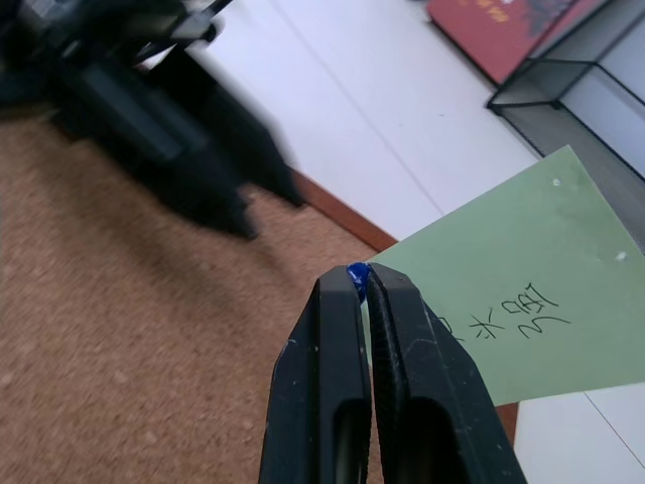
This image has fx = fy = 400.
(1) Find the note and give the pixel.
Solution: column 504, row 291
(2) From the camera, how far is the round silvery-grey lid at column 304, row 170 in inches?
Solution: Can't see any round silvery-grey lid.
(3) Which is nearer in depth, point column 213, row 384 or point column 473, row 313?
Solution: Point column 473, row 313.
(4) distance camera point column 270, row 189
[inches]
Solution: 6.1 in.
